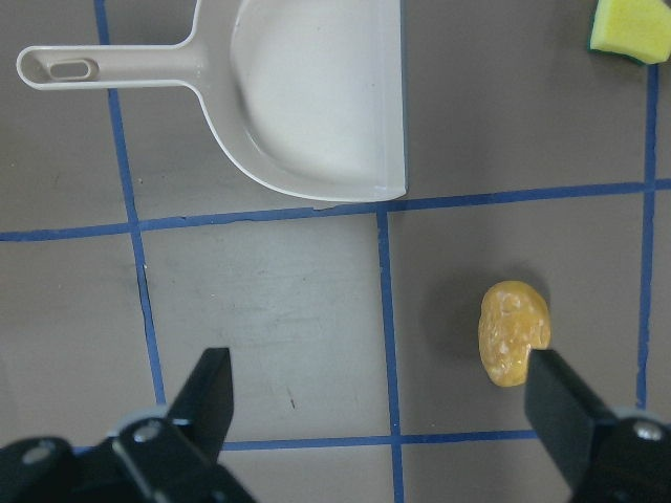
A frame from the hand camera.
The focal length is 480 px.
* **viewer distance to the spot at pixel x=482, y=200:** 46.4 cm
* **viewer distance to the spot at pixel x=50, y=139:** 48.3 cm
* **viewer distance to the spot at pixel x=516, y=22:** 44.6 cm
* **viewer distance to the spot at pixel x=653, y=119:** 43.8 cm
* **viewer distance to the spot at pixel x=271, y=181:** 44.9 cm
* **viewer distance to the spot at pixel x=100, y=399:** 52.0 cm
